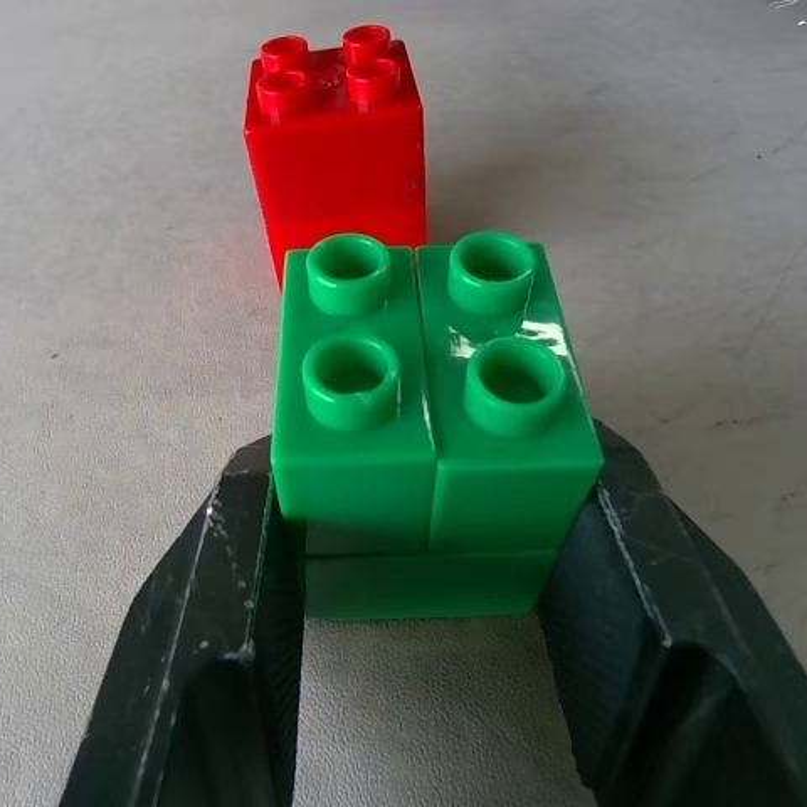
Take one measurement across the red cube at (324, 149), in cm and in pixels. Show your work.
Physical size ~ 3.1 cm
Opposite edges: (253, 166), (423, 127)
Size in the image = sqrt((423 - 253)**2 + (166 - 127)**2) = 174 px
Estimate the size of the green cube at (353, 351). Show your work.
Physical size ~ 3.9 cm
Opposite edges: (353, 236), (353, 552)
Size in the image = 552 - 236 = 316 px
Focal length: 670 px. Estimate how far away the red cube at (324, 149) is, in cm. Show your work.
Distance = focal length * physical size / size in the image = 670 * 3.1 / 174 = 11.9 cm
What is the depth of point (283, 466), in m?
0.07
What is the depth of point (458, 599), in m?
0.08
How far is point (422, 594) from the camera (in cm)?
8.5
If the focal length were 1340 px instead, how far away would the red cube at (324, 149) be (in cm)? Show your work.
Distance = focal length * physical size / size in the image = 1340 * 3.1 / 174 = 23.9 cm
